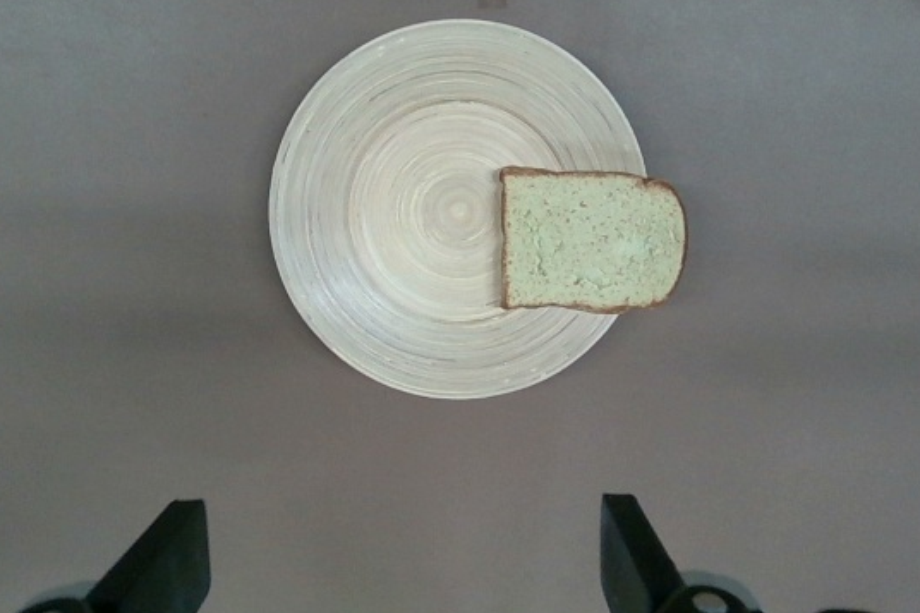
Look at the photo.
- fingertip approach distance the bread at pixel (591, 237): 14 inches.
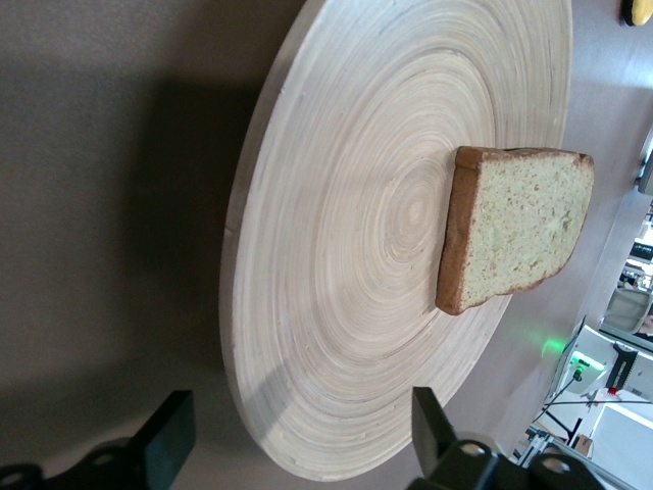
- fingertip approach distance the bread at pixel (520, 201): 5 inches.
